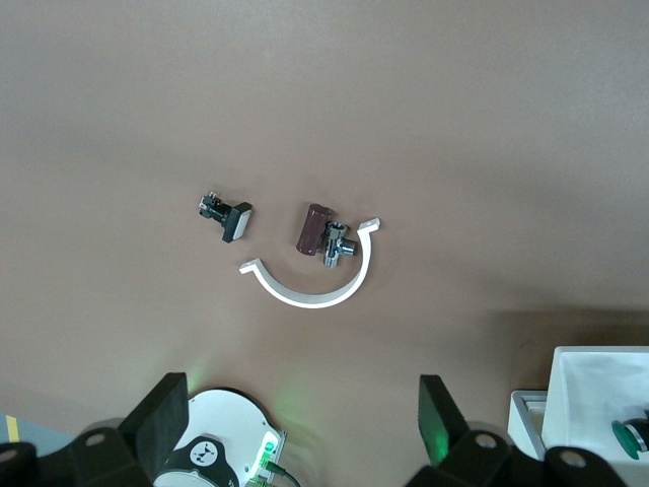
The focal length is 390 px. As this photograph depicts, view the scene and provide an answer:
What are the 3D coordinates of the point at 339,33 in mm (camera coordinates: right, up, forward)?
(13, 233, 425)

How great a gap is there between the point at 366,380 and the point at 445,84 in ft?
1.398

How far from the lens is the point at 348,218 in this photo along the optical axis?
1.659ft

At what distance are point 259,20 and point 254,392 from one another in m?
0.537

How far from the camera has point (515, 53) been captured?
40.7cm

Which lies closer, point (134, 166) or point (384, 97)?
point (384, 97)

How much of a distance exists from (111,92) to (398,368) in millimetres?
541

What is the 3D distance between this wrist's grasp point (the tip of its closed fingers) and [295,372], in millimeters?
476

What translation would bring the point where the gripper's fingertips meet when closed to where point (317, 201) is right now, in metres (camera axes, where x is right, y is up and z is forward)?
(-0.002, 0.122, 0.339)

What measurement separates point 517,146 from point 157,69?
43.3cm

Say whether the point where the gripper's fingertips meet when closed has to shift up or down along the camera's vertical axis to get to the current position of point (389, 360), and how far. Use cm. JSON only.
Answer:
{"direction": "down", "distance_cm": 10.5}

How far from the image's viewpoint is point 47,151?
21.10 inches

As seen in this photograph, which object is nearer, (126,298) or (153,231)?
(153,231)

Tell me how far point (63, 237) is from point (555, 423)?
2.374 feet

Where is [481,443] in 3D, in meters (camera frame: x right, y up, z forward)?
(0.040, -0.051, 0.102)

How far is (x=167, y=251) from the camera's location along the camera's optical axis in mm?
568

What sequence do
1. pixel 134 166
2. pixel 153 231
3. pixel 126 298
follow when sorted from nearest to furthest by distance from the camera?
pixel 134 166
pixel 153 231
pixel 126 298

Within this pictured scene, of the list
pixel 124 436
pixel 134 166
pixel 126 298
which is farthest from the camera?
pixel 126 298

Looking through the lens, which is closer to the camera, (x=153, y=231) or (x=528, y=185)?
(x=528, y=185)

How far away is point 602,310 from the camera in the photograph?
50.1 centimetres

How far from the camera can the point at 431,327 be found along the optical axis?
0.548 meters

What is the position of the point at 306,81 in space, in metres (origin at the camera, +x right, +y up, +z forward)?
(-0.024, 0.191, 0.450)

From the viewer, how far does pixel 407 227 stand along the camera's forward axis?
1.633ft

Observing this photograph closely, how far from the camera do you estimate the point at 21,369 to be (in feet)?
2.344

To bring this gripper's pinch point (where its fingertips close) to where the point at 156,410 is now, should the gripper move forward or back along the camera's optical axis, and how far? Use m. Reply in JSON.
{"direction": "back", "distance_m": 0.040}

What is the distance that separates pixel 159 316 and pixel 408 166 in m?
0.440

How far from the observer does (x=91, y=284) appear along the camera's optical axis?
61.4 centimetres
